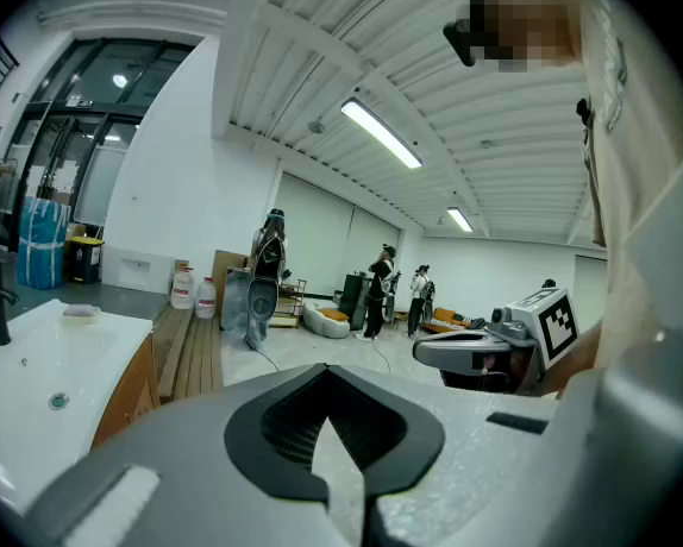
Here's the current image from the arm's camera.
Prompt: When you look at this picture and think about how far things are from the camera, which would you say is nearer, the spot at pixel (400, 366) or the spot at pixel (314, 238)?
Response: the spot at pixel (400, 366)

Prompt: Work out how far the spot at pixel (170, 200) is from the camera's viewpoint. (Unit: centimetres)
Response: roughly 182 cm

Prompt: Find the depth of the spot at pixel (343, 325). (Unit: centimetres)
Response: roughly 297 cm

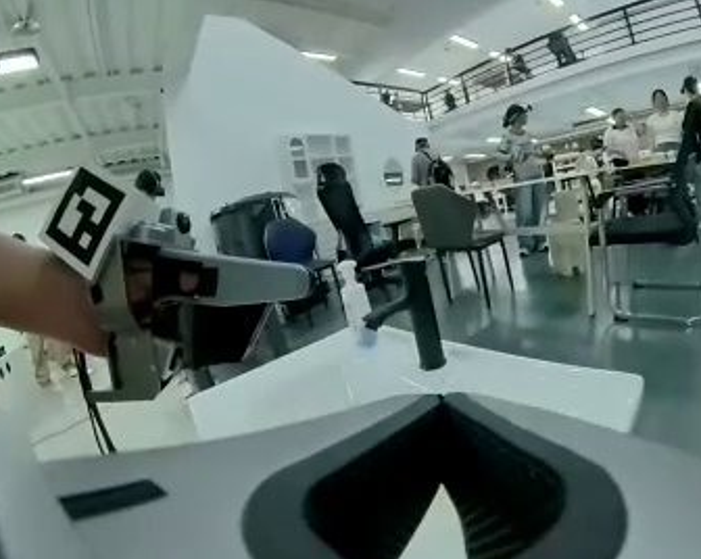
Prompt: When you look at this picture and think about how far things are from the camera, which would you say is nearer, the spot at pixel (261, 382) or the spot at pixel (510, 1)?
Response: the spot at pixel (261, 382)

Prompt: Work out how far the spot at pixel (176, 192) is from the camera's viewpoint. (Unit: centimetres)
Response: roughly 288 cm

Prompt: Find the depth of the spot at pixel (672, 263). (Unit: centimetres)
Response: roughly 147 cm

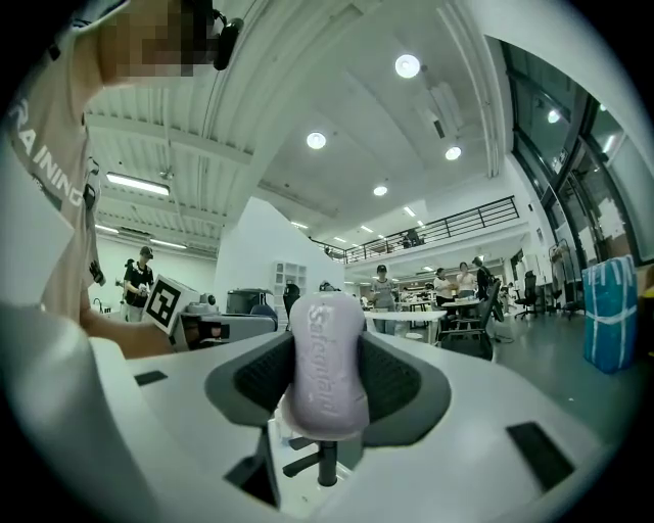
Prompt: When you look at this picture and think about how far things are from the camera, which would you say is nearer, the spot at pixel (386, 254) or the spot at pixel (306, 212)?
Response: the spot at pixel (386, 254)

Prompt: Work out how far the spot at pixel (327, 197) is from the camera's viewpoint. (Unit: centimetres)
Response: roughly 677 cm

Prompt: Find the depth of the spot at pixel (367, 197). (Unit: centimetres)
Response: roughly 674 cm

